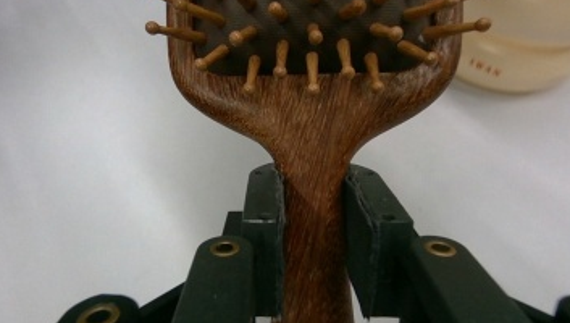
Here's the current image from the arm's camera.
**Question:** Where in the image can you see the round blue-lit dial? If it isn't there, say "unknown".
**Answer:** unknown

**Question:** From the point at 25,254, how far is the point at 84,118 (m)?
**Answer:** 0.081 metres or so.

**Question:** How far from the camera would you say the point at 493,104 is (m)?
**Answer:** 0.214 metres from the camera.

**Question:** How far from the camera would you say the hairbrush at 314,123 is (m)? If it isn't there, say "unknown".
**Answer:** Close to 0.088 metres.

